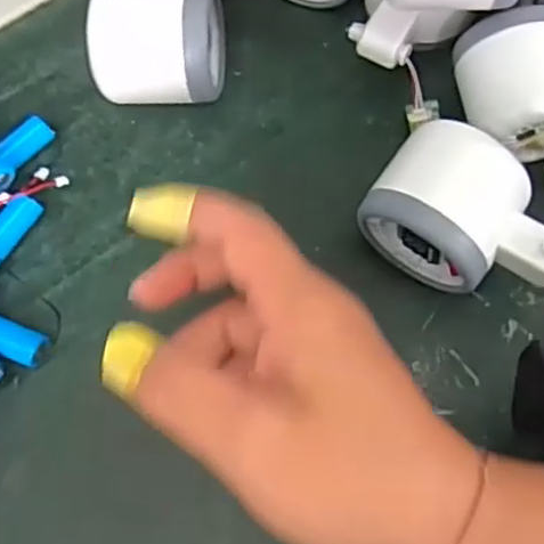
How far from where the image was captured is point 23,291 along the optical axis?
0.35m

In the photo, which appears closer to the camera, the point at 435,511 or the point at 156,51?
the point at 435,511

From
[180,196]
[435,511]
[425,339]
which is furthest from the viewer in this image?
[425,339]

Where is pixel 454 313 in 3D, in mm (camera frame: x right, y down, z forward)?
(82, 18, 339)

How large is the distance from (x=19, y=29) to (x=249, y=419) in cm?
27.5

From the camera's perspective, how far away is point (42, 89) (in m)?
0.38

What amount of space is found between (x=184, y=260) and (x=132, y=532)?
123 mm

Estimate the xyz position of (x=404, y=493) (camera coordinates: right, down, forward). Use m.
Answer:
(0.037, 0.059, 0.214)

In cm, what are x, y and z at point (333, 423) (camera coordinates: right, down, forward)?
(1.8, 4.1, 21.7)

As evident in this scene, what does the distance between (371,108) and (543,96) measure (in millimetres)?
92

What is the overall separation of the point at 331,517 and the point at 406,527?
2.0cm

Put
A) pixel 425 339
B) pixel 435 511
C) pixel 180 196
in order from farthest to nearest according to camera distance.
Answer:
pixel 425 339, pixel 180 196, pixel 435 511

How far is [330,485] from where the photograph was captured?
214 mm

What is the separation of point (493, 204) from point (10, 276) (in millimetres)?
217

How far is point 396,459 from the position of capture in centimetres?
21.6

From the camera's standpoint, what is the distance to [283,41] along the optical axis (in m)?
0.38

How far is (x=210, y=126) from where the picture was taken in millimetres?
373

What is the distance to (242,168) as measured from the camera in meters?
0.36

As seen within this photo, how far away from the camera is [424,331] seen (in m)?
0.34

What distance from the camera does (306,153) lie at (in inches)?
14.47

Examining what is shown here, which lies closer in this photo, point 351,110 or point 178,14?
point 178,14

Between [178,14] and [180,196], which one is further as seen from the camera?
[178,14]

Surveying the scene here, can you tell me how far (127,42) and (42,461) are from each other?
182mm
